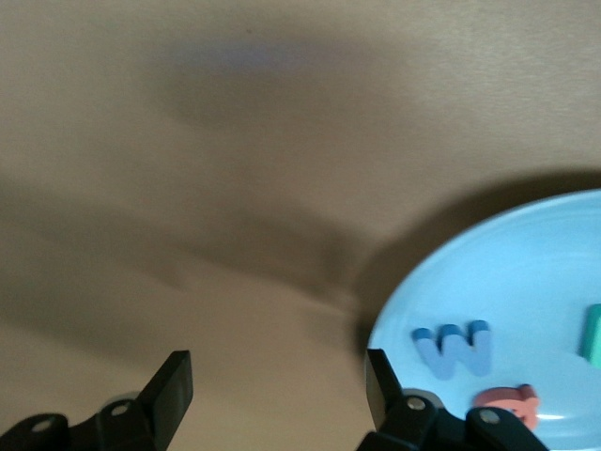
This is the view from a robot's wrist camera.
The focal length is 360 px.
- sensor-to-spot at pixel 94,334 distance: 248 mm
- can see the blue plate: true
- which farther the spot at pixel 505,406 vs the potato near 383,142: potato not found
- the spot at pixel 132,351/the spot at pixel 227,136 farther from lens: the spot at pixel 132,351
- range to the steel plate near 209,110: not found
